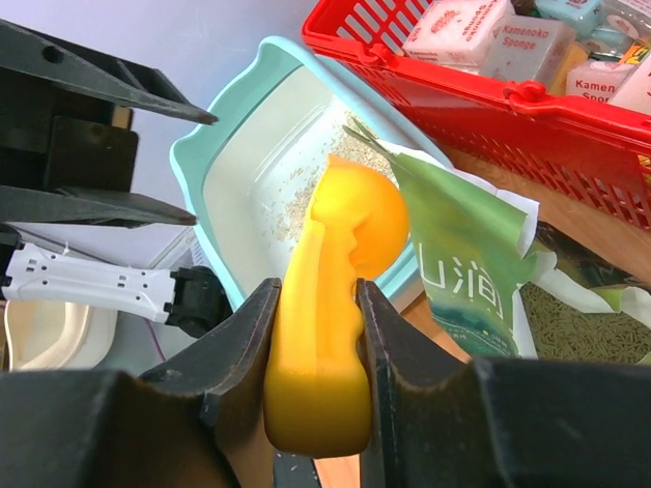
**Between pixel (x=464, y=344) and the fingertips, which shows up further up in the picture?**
the fingertips

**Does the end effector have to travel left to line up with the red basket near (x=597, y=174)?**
no

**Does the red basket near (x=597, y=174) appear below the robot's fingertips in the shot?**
no

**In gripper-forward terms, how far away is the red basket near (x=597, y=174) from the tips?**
17.9 cm

